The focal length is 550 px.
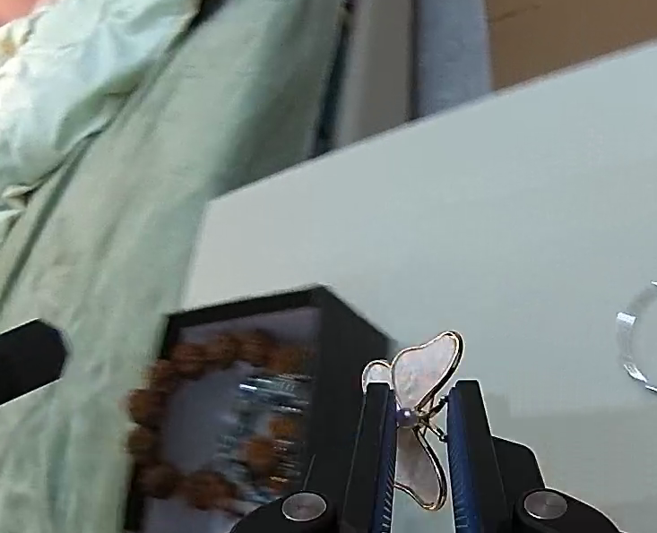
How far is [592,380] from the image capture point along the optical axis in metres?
0.20

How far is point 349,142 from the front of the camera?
26.66 inches

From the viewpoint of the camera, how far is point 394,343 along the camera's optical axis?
262 mm

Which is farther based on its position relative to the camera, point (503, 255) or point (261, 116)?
point (261, 116)

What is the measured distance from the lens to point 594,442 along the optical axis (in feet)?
0.60

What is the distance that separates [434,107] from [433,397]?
99.2 cm

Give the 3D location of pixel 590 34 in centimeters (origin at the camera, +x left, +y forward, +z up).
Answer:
(-47.8, 88.8, 44.1)

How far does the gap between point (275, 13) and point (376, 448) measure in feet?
2.07

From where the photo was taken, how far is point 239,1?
690 mm

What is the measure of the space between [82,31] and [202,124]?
80.8cm

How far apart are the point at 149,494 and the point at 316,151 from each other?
46.0 centimetres

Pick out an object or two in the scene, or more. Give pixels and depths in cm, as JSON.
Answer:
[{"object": "white butterfly brooch", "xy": [423, 416], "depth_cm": 12.1}, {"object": "box", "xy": [248, 407], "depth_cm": 25.3}]

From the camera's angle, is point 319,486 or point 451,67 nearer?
point 319,486

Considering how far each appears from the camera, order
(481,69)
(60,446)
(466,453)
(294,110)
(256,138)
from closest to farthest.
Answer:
(466,453), (60,446), (256,138), (294,110), (481,69)

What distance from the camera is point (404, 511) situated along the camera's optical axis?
216mm

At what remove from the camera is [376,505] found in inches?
3.08

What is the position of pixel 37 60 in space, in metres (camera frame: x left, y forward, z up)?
(0.693, 1.092, 0.464)

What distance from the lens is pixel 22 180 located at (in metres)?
0.80
